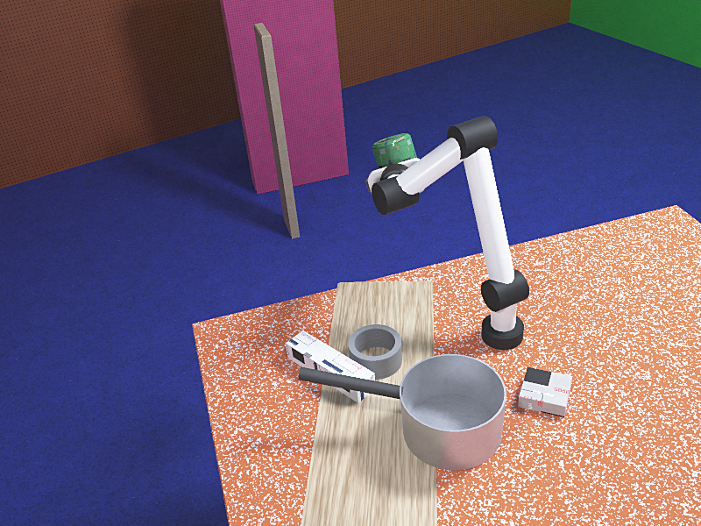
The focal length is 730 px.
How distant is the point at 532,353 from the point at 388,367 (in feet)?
0.90

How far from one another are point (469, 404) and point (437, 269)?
0.40m

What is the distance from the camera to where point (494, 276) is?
131.1cm

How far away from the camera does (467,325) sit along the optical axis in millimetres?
1439

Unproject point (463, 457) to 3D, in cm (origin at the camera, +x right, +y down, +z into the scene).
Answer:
(17.6, 30.4, 114.1)

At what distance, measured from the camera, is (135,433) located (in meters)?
2.19

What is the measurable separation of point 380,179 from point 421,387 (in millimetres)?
398

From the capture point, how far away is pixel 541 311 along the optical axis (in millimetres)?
1456

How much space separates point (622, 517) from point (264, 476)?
553 mm

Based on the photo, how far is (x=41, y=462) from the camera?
213.0cm

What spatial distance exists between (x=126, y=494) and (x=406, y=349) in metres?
1.07

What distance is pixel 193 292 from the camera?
107.78 inches

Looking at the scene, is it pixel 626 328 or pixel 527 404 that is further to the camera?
pixel 626 328

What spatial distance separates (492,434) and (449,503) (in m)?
0.12

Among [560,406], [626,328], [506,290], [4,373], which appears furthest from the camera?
[4,373]

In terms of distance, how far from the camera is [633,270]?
1.54m

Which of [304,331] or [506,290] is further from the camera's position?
[304,331]

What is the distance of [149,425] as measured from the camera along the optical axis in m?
2.21

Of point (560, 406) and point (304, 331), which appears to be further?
point (304, 331)

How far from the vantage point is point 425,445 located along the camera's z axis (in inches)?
45.23

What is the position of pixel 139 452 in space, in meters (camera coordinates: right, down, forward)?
(-0.617, 0.555, 2.131)

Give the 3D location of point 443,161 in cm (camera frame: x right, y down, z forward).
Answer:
(16.2, -17.5, 126.0)

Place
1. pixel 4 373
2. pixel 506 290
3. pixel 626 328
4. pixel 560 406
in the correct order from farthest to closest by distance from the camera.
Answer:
1. pixel 4 373
2. pixel 626 328
3. pixel 506 290
4. pixel 560 406
